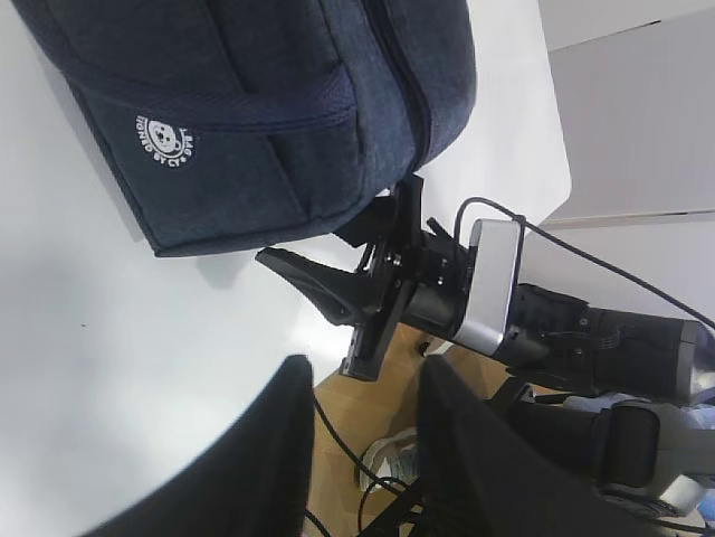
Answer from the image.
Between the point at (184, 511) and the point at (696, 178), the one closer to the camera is the point at (184, 511).
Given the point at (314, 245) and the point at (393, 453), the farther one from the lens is the point at (393, 453).
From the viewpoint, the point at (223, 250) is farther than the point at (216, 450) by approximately 23 centimeters.
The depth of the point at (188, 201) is 30 centimeters.
